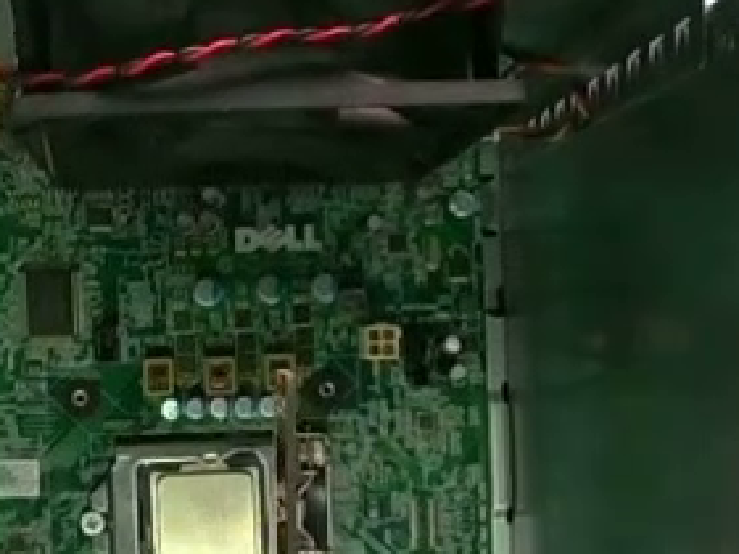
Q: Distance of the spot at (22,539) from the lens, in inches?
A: 11.9 inches.
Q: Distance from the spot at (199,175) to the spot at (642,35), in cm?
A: 10.5 centimetres.
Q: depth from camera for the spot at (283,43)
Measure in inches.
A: 6.9 inches.
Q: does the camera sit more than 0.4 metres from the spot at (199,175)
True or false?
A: False.
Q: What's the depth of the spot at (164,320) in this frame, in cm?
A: 31.3 centimetres.
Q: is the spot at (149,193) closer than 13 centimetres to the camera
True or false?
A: False.
